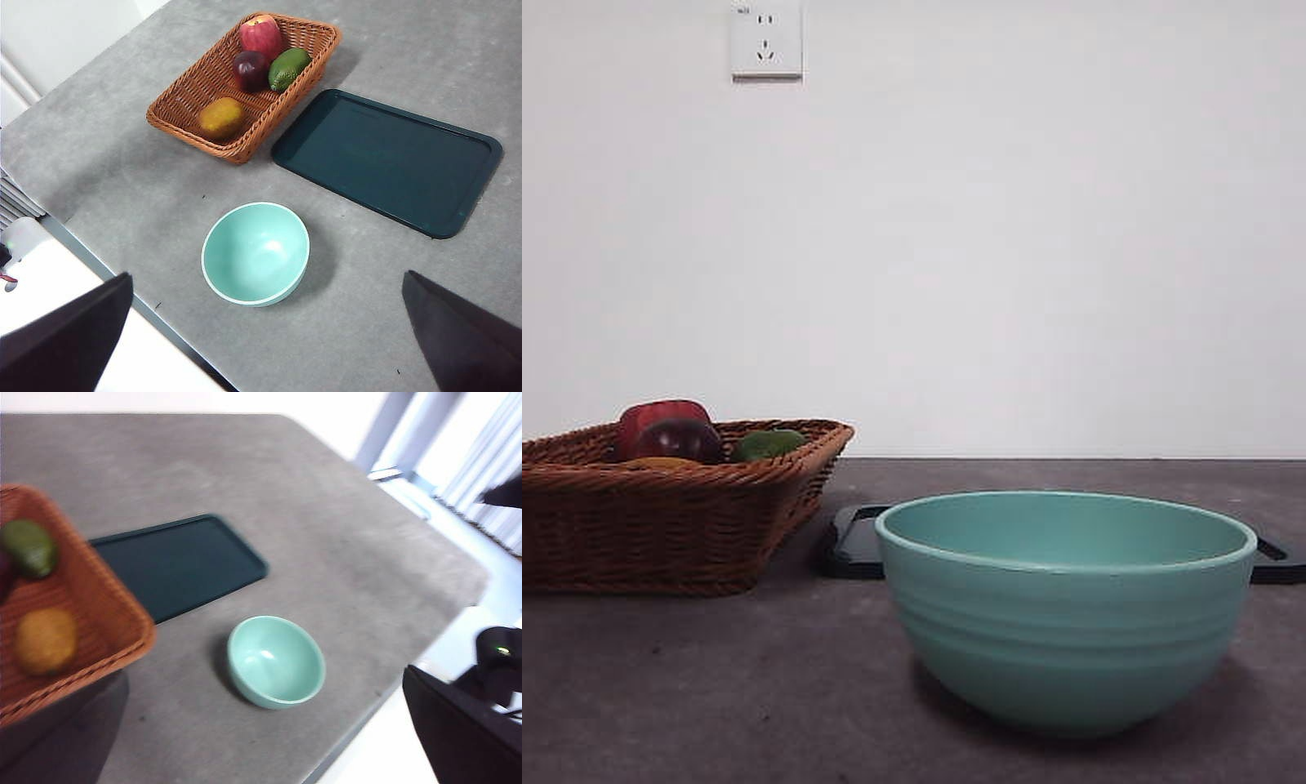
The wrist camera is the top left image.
gripper advance needed to reach the flat black tray @ (388, 159): 36.4 centimeters
claw tip to the golden-brown kiwifruit @ (221, 118) distance: 43.6 centimeters
left/right shift for the flat black tray @ (388, 159): Right by 15.8 centimeters
